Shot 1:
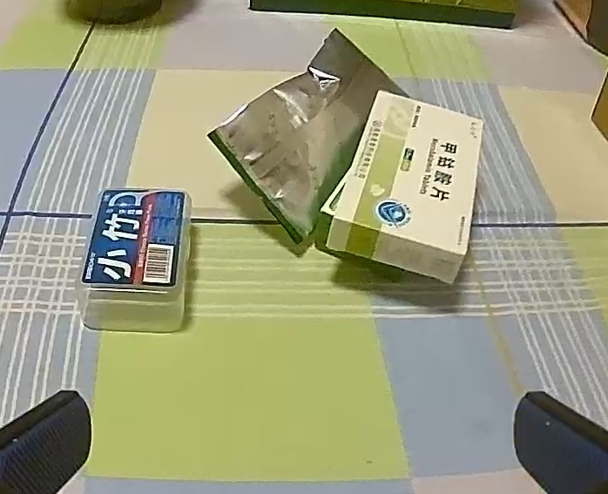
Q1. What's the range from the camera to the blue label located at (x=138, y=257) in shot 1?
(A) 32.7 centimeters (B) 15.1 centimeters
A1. (A) 32.7 centimeters

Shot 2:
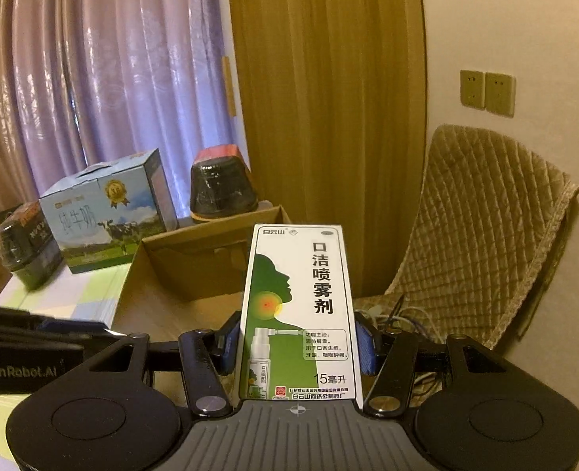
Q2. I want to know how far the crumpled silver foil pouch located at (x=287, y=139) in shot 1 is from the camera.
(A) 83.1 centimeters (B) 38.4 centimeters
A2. (B) 38.4 centimeters

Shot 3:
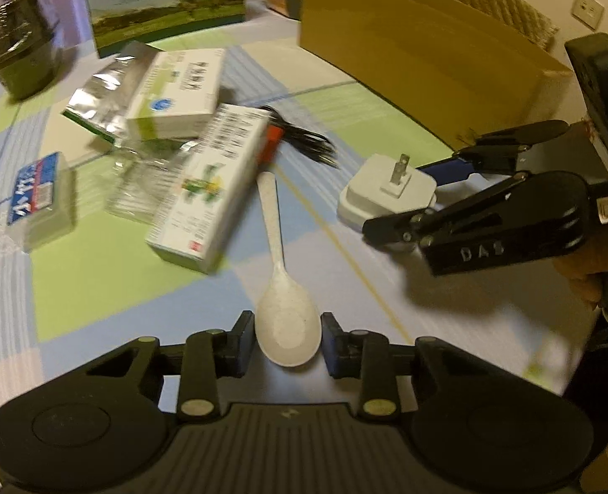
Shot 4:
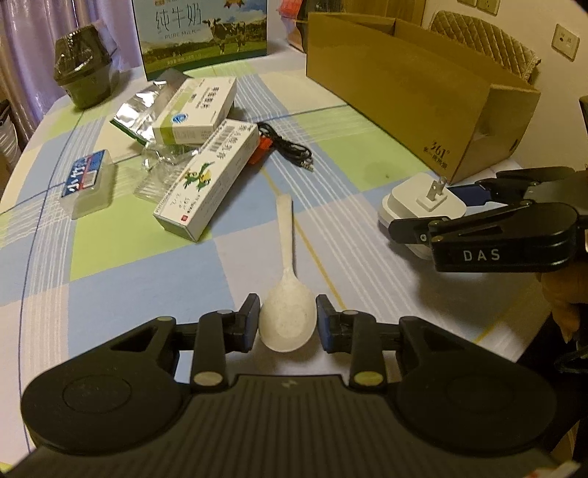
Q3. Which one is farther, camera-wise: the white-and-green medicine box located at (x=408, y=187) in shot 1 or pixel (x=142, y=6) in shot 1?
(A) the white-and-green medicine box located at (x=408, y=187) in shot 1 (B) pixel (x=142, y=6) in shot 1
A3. (B) pixel (x=142, y=6) in shot 1

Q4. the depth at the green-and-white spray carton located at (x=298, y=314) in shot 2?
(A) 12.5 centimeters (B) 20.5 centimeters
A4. (A) 12.5 centimeters

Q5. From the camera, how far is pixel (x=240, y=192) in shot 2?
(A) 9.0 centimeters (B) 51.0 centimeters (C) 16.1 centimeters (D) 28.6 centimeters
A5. (B) 51.0 centimeters

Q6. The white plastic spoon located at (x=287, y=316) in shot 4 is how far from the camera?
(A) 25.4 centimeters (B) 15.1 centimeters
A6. (B) 15.1 centimeters

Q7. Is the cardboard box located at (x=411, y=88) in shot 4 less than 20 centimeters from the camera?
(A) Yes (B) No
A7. (B) No

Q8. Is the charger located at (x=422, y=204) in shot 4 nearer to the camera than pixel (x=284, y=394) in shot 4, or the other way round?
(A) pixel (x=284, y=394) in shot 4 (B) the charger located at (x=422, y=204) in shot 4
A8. (A) pixel (x=284, y=394) in shot 4

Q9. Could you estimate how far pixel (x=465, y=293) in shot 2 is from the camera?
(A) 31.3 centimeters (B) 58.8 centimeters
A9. (B) 58.8 centimeters

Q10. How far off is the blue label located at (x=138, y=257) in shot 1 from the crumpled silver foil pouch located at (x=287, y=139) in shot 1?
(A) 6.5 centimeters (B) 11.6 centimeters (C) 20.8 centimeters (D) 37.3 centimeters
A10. (B) 11.6 centimeters

